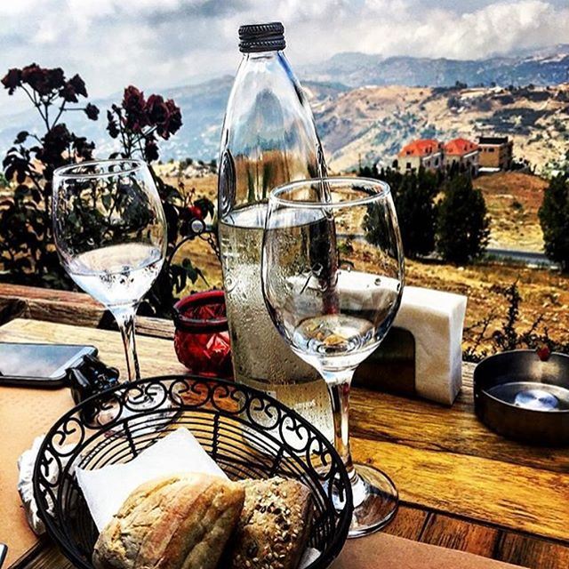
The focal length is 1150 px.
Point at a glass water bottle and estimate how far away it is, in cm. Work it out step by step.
Pixel: (243, 207)
Edges: (257, 26), (275, 396)
Apparent span = sqrt((275 - 257)**2 + (396 - 26)**2) = 370 px
Real span ~ 25.4 cm
Distance from the camera = focal length * real span / apparent span = 1150 * 25.4 / 370 = 78.9 cm
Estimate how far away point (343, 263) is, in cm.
67.8
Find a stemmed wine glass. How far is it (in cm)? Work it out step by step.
Pixel: (336, 298)
Edges: (323, 180), (365, 532)
Apparent span = sqrt((365 - 323)**2 + (532 - 180)**2) = 354 px
Real span ~ 21.1 cm
Distance from the camera = focal length * real span / apparent span = 1150 * 21.1 / 354 = 68.5 cm
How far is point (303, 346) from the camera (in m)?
0.683
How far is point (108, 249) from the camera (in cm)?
80.9
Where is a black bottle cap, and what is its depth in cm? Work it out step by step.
Pixel: (261, 37)
Edges: (239, 39), (284, 35)
Apparent span = sqrt((284 - 239)**2 + (39 - 35)**2) = 45 px
Real span ~ 3.0 cm
Distance from the camera = focal length * real span / apparent span = 1150 * 3.0 / 45 = 76.7 cm
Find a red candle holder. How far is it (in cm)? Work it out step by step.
Pixel: (204, 334)
Edges: (196, 292), (211, 376)
Apparent span = sqrt((211 - 196)**2 + (376 - 292)**2) = 85 px
Real span ~ 6.6 cm
Distance from the camera = focal length * real span / apparent span = 1150 * 6.6 / 85 = 89.3 cm
